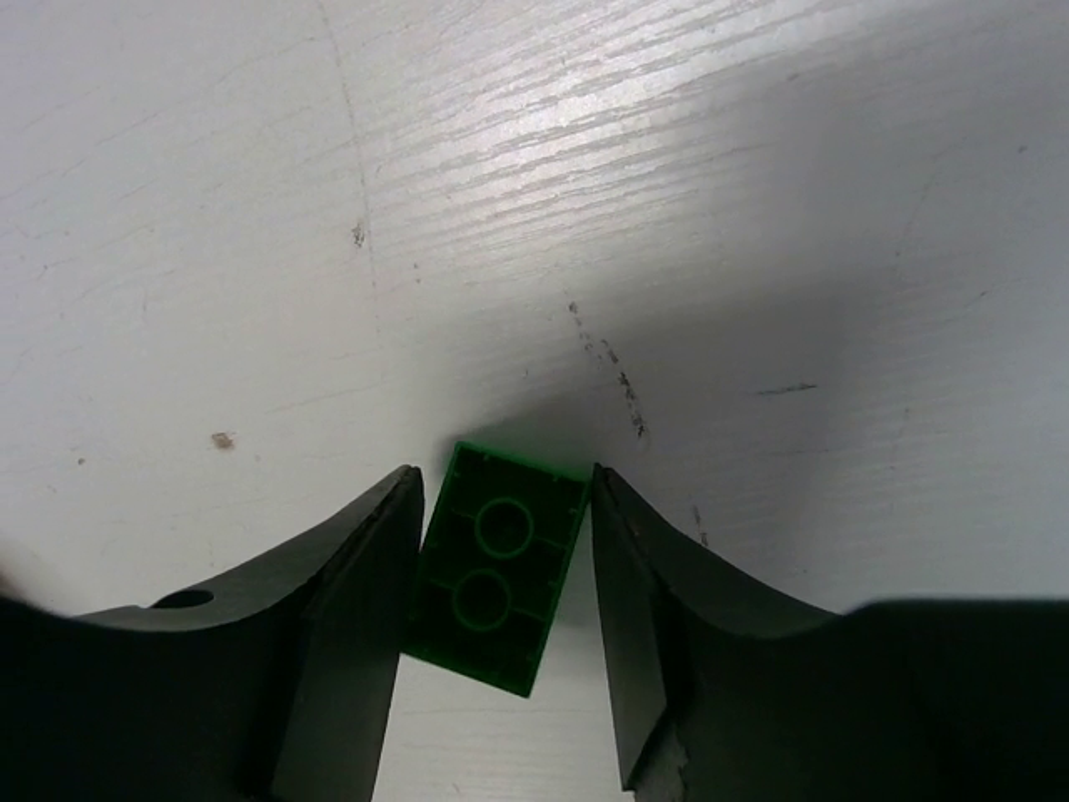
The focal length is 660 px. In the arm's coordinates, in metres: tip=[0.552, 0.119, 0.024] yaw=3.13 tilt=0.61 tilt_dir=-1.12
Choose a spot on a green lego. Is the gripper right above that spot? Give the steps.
Green lego: pixel (506, 518)
Where the gripper would land: (507, 483)
Offset right in the picture ≈ 0.004 m
Offset up in the picture ≈ -0.002 m
Picture right, in the arm's axes = (cos(yaw), sin(yaw)) = (cos(3.13), sin(3.13)) = (-1.000, 0.012)
Picture up, in the arm's axes = (-sin(yaw), cos(yaw)) = (-0.012, -1.000)
Move = offset right * picture right + offset up * picture up = 0.004 * (-1.000, 0.012) + (-0.002) * (-0.012, -1.000) = (-0.004, 0.002) m
Goal = tip + move = (0.552, 0.119) + (-0.004, 0.002) = (0.548, 0.121) m
Distance to move = sqrt((-0.004)^2 + 0.002^2) = 0.004 m
Lined up (within 0.02 m)? 0.004 < 0.02, so yes
